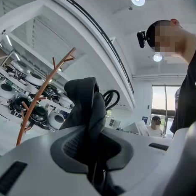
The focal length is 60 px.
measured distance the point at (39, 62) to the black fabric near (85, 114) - 109.7 cm
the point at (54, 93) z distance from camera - 88.0 cm
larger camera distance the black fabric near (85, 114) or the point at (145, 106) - the point at (145, 106)
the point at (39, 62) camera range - 61.7 cm
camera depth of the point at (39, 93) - 36.8 cm
